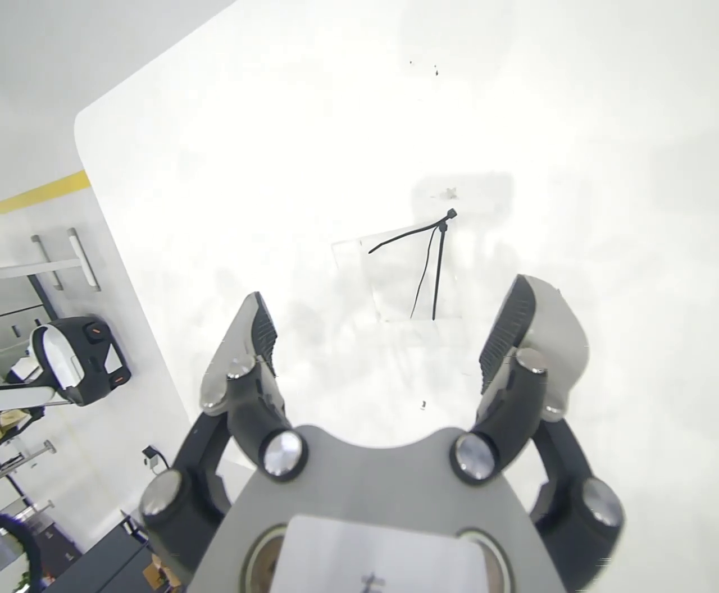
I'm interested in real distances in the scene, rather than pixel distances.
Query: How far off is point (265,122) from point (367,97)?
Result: Best guess: 10.6 cm.
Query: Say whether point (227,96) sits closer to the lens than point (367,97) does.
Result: no
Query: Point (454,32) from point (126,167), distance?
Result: Around 42.1 cm.
